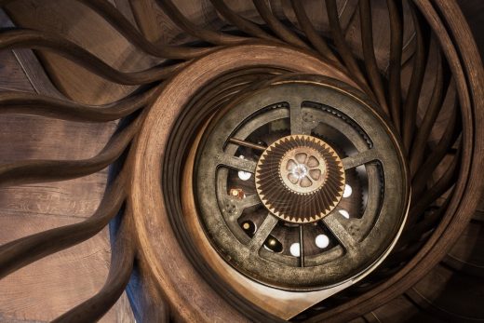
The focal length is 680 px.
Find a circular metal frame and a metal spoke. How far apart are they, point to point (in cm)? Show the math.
Circular metal frame: pixel (342, 228), depth ~ 354.3 cm
Metal spoke: pixel (302, 245), depth ~ 351.8 cm
Gap across the image ~ 22.7 cm
Depth gap = 354.3 - 351.8 = 2.5 cm
Distance = sqrt(gap across the image**2 + depth gap**2) = sqrt(22.7**2 + 2.5**2) = 22.8 cm
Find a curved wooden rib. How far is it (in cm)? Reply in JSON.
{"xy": [413, 82], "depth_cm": 353.5}
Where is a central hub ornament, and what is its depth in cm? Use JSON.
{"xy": [300, 179], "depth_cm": 357.7}
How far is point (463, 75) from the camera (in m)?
3.343
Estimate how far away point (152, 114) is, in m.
3.248
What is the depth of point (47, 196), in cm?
328.2
